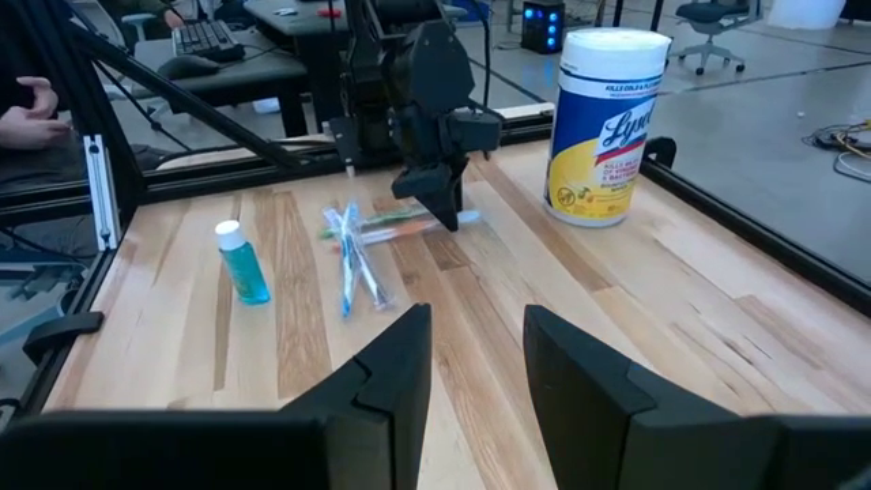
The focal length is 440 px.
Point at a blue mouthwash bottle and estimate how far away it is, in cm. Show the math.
Position in the image: (237, 251)
Endpoints: (225, 220), (258, 304)
Apparent size = √((258 − 225)² + (304 − 220)²) = 90 px
Actual size ≈ 9.3 cm
Distance = focal length × actual size / apparent size = 440 × 9.3 / 90 = 45.5 cm
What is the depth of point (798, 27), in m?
5.179
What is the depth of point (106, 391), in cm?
37.3
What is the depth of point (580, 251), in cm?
51.4
